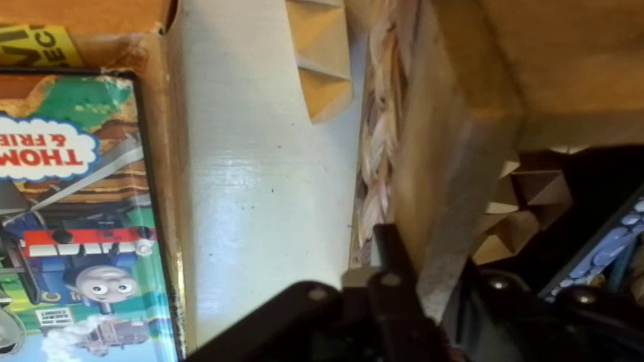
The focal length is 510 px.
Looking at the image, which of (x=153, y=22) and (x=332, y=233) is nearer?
(x=153, y=22)

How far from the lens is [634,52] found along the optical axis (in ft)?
0.318

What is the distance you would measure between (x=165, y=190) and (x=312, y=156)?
3.78 inches

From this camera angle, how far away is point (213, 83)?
0.253 meters

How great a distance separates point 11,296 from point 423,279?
0.208m

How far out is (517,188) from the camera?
0.226 meters

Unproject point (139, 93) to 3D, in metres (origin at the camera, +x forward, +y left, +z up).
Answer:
(0.191, 0.067, 0.032)

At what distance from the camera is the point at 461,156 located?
3.73 inches

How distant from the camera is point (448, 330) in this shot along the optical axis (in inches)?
5.54

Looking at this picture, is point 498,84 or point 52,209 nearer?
point 498,84

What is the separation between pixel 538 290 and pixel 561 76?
16.1 centimetres

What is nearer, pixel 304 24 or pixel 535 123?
pixel 535 123

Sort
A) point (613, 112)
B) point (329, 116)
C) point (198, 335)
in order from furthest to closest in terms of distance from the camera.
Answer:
point (198, 335) → point (329, 116) → point (613, 112)

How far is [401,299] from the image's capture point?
0.118 metres

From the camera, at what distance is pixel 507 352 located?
0.099 metres

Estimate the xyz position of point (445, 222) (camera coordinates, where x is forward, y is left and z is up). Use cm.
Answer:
(11.0, -2.6, -0.9)

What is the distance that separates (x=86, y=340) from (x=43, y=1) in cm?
17.5

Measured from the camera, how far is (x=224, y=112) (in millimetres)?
265

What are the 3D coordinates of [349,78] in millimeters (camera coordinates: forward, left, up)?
(240, -13, 47)

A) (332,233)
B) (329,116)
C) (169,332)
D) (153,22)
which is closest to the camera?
(153,22)

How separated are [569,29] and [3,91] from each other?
0.572 ft

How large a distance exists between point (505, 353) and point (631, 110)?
0.051 meters

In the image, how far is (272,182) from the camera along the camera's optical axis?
30.0cm
